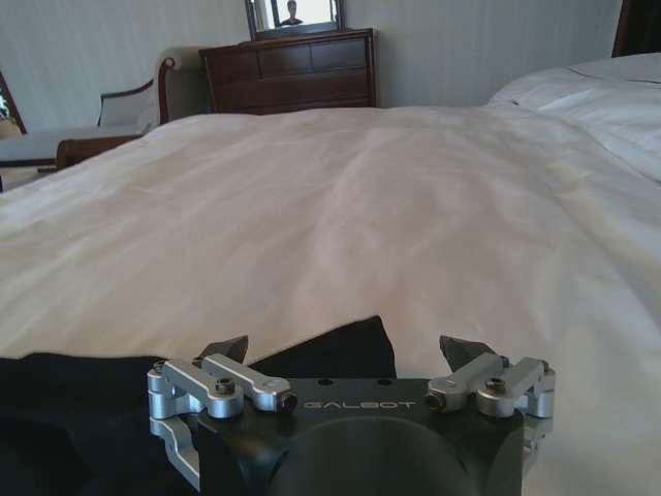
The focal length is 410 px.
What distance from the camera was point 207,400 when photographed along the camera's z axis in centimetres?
12.7

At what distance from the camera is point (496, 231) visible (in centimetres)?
38.9

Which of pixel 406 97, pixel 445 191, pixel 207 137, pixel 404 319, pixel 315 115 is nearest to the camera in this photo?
pixel 404 319

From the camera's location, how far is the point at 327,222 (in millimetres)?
447

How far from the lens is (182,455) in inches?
5.94

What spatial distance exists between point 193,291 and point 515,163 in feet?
1.50

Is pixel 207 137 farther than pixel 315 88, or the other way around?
pixel 315 88

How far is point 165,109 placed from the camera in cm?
265.7

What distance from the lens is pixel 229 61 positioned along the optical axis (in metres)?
2.68

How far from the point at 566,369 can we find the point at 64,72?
14.015 ft

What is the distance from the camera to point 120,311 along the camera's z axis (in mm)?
335

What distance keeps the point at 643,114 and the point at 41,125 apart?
14.637ft

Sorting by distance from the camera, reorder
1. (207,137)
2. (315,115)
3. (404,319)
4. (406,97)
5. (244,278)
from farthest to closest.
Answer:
(406,97) > (315,115) > (207,137) > (244,278) > (404,319)

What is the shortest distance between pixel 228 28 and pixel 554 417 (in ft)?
11.31

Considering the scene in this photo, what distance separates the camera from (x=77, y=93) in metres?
3.48

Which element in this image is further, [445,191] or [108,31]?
[108,31]

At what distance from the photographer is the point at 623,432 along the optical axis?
7.90 inches

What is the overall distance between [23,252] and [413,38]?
9.905 feet

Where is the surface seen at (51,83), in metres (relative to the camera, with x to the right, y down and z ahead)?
(-2.386, -1.456, 3.479)

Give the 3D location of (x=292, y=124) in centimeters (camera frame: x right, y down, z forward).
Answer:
(-8.2, -31.2, 100.0)

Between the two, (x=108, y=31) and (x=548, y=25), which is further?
(x=108, y=31)

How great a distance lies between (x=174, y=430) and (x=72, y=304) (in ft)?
0.83

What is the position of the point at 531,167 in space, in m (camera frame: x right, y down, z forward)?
(0.275, -0.111, 0.538)
